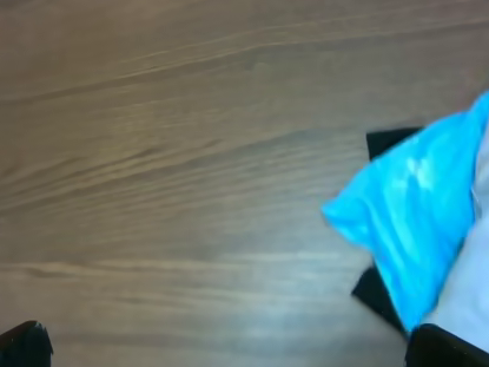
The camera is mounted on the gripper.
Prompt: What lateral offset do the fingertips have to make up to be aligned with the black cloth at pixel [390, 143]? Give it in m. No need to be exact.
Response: right by 0.15 meters

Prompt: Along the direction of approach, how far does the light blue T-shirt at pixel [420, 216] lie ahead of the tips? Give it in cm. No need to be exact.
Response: 21 centimeters

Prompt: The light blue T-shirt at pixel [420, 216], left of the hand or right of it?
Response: right

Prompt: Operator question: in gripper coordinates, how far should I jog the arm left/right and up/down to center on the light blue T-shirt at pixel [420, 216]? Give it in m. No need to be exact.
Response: right by 0.16 meters, down by 0.07 meters

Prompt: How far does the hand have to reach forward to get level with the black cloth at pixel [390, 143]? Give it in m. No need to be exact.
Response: 0.27 meters

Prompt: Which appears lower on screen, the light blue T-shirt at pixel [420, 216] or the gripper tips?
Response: the gripper tips

